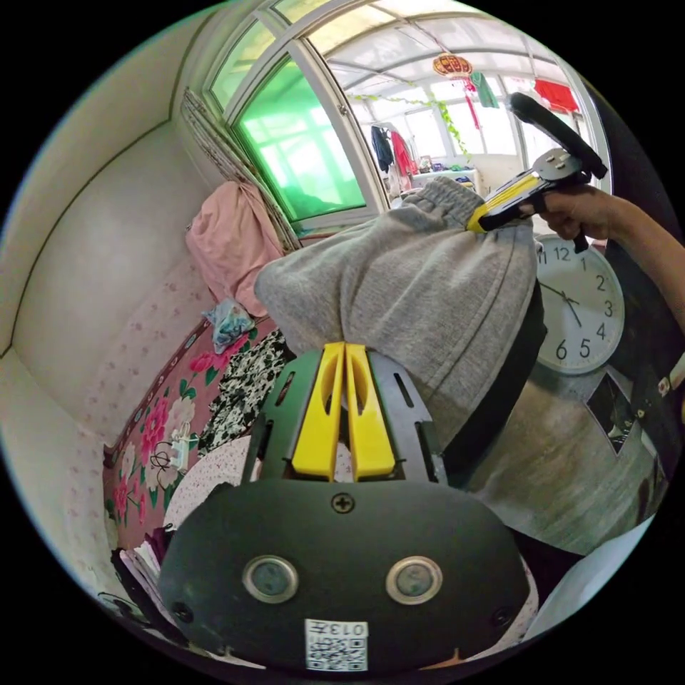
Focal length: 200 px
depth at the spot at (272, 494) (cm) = 5
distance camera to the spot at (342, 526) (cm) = 4
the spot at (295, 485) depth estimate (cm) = 5
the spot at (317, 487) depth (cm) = 5
